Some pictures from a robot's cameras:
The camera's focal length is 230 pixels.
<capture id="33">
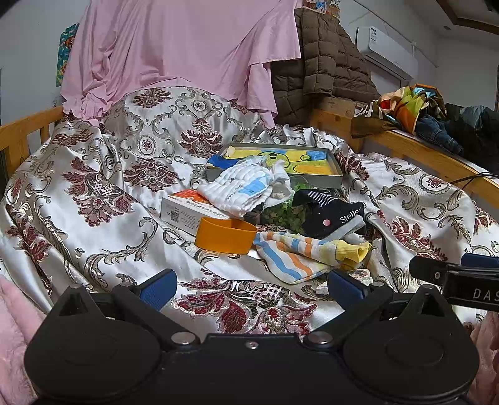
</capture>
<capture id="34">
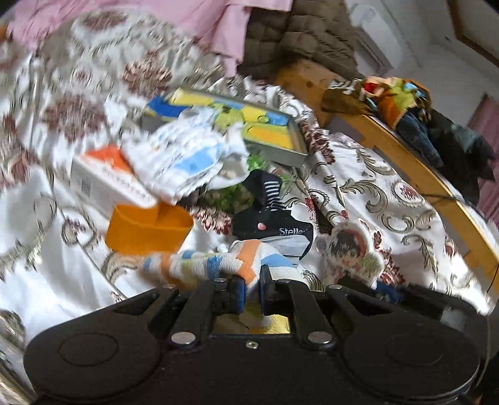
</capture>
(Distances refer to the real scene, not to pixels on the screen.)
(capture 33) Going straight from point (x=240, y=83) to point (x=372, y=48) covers 1.165 m.
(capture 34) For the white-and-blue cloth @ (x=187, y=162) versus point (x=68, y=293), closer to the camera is point (x=68, y=293).
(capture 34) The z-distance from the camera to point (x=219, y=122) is 0.533 m.
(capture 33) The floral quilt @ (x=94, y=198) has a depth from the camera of 0.305 m.
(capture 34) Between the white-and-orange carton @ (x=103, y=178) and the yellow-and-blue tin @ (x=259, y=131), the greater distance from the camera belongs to the yellow-and-blue tin.
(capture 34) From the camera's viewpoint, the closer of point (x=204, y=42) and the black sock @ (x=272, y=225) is the black sock @ (x=272, y=225).
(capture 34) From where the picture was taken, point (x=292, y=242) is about 0.278 m away.
